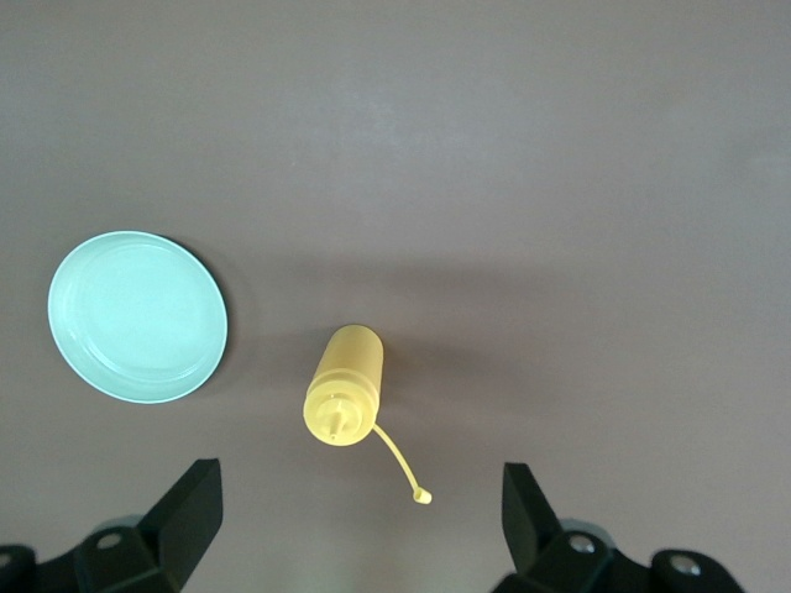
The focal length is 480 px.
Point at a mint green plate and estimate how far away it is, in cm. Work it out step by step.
Pixel: (139, 318)
Edges: (72, 251), (203, 382)
Apparent size = sqrt((203 - 72)^2 + (382 - 251)^2) = 185 px
Real size: about 19.9 cm
Distance = focal length * real size / apparent size = 480 * 19.9 / 185 = 51.6 cm
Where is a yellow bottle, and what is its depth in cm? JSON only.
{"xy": [341, 402], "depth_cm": 39.4}
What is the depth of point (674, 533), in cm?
61.7
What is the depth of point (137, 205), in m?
0.53
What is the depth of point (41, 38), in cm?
48.8
